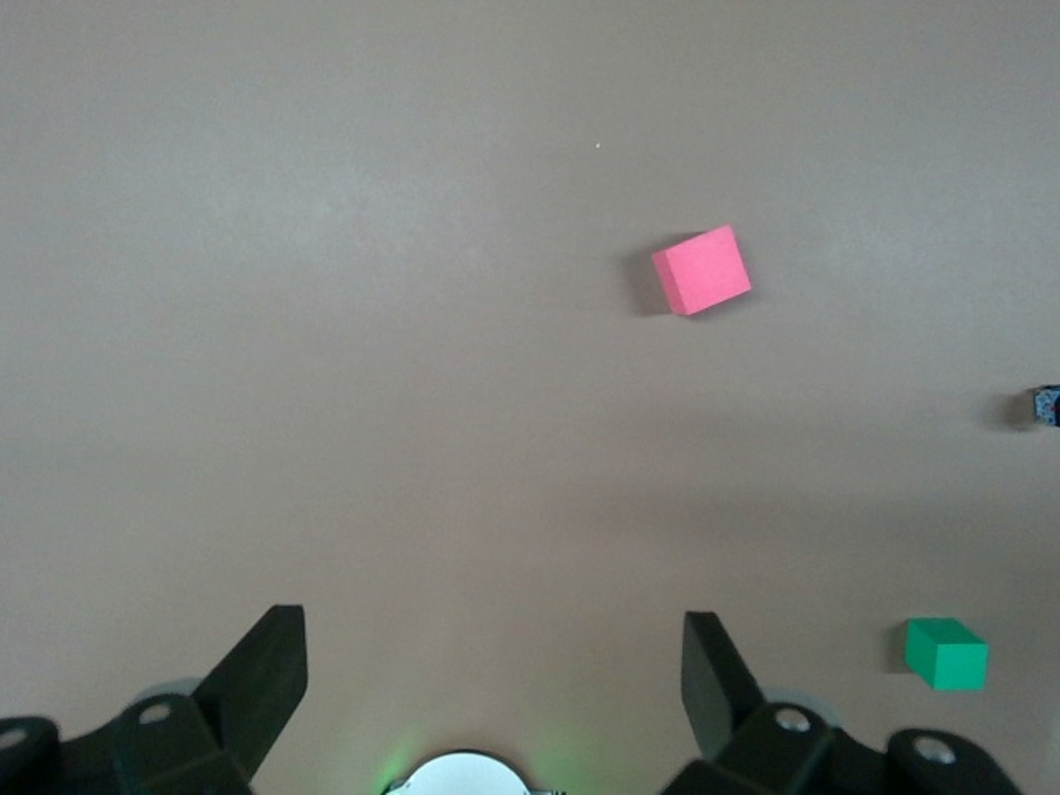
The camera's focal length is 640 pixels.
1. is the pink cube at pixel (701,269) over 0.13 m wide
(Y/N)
N.
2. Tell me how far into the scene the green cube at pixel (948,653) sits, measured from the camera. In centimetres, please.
Roughly 61.6 cm.
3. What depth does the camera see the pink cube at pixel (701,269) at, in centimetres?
Roughly 54.7 cm.
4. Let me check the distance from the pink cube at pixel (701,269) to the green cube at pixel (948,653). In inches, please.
Roughly 17.5 in.
